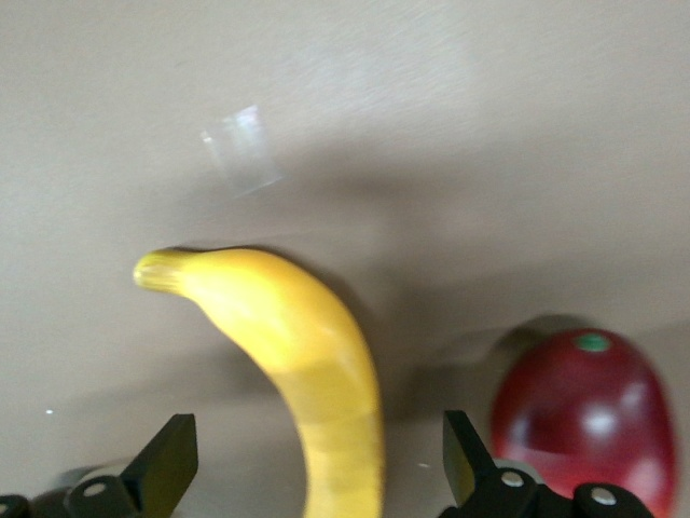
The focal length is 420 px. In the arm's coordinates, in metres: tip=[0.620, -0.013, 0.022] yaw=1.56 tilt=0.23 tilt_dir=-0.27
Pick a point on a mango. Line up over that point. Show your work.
Mango: at (588, 416)
Spot straight below the gripper: (322, 421)
Error right in the picture: about 0.091 m
Error up in the picture: about 0.019 m
Picture right, in the arm's axes = (cos(yaw), sin(yaw)) = (cos(1.56), sin(1.56)) = (0.011, 1.000)
Picture up, in the arm's axes = (-sin(yaw), cos(yaw)) = (-1.000, 0.011)
Move = error right * picture right + error up * picture up = 0.091 * (0.011, 1.000) + 0.019 * (-1.000, 0.011) = (-0.018, 0.091) m
Goal = tip + move = (0.620, -0.013) + (-0.018, 0.091) = (0.602, 0.078) m
Length of the move = sqrt((-0.018)^2 + 0.091^2) = 0.093 m
Lined up before the move (within 0.02 m)? 0.093 >= 0.02, so no
